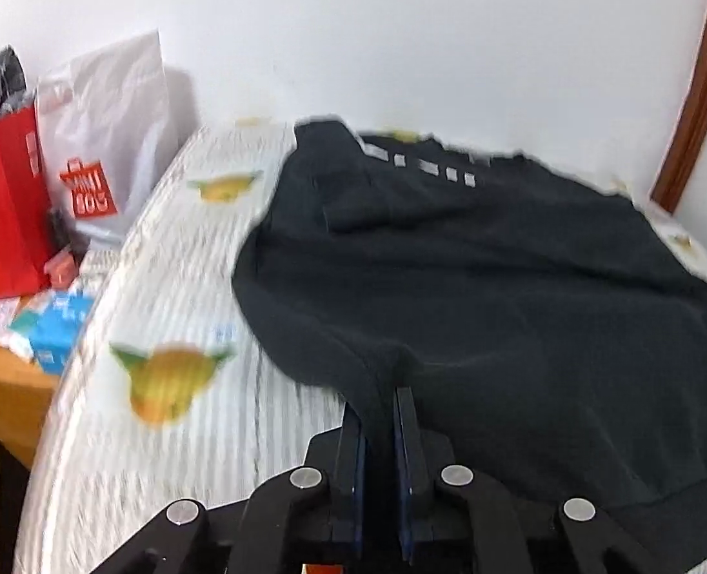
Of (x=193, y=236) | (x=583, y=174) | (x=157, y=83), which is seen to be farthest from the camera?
(x=583, y=174)

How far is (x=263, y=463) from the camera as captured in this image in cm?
18.7

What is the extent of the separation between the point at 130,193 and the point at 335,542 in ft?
1.90

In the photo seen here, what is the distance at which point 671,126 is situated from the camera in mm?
635

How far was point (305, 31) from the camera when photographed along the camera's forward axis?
50.9cm

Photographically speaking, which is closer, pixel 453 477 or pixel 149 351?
pixel 453 477

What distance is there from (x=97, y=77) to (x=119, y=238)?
248mm

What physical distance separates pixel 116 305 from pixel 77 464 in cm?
12.9

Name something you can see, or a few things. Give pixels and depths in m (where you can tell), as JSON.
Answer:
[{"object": "fruit-print white bed cover", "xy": [149, 339], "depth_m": 0.238}, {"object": "black sweatshirt", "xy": [513, 301]}]

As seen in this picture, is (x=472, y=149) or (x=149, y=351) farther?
(x=472, y=149)

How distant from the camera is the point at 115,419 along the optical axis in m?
0.19

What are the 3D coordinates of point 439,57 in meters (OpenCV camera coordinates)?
(0.134, -0.374, 0.554)

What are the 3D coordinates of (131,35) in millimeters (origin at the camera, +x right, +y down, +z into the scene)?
(-358, -399, 459)

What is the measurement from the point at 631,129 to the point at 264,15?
0.75 metres

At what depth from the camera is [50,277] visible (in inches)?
18.51

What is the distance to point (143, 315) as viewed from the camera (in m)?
0.25

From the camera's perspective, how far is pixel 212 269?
0.30 meters

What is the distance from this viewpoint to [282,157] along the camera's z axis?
0.48 meters
